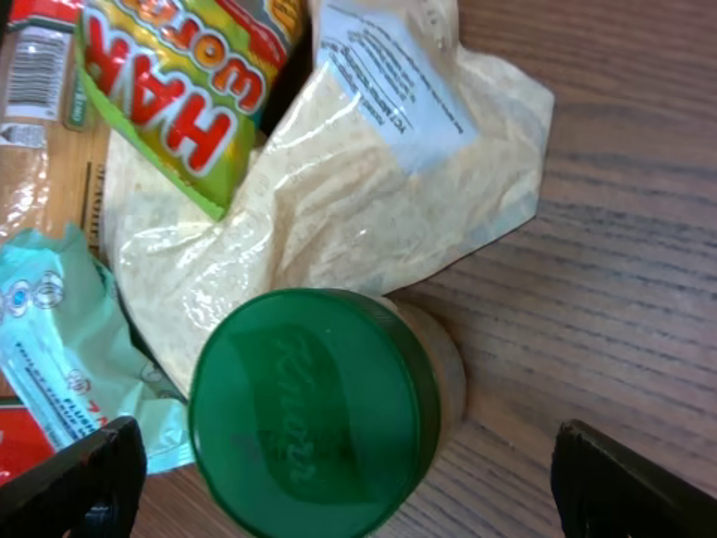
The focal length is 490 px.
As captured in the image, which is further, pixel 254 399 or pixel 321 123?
pixel 321 123

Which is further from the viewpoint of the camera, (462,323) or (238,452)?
(462,323)

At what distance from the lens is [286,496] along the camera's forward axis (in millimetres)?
120

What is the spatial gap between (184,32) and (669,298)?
19.1 cm

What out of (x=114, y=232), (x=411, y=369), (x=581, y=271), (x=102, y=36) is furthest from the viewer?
(x=114, y=232)

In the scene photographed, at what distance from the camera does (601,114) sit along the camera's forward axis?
0.610 ft

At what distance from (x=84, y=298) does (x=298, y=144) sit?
0.345ft

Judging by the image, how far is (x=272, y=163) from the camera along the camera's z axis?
161 millimetres

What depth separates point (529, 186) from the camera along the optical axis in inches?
7.09

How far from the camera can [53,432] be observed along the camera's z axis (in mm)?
205

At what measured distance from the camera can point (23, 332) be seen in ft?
0.590

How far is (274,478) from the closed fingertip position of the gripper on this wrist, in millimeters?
38

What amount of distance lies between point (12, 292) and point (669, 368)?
9.55 inches

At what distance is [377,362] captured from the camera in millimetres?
117

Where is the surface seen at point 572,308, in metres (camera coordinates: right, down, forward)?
(0.079, 0.015, 0.181)

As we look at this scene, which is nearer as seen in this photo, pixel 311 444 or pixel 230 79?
pixel 311 444

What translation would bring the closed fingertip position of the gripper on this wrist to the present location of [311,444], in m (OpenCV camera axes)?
(-0.009, 0.009, 0.025)

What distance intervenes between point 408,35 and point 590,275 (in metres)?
0.108

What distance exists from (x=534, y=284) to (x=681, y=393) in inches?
2.37

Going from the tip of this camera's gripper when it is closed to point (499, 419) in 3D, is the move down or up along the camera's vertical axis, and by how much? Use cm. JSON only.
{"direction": "down", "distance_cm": 2.2}

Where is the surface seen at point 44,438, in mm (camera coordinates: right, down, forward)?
(-144, 78, 217)

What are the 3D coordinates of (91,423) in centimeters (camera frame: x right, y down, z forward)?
(-10.7, 6.2, 19.0)

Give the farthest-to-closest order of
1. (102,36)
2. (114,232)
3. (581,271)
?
(114,232) → (581,271) → (102,36)

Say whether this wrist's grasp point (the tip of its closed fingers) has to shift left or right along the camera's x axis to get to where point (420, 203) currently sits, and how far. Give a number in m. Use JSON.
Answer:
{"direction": "right", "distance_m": 0.025}

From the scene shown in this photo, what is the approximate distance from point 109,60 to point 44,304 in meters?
0.091

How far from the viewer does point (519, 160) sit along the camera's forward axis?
0.176 metres

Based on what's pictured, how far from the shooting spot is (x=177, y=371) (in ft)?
0.648
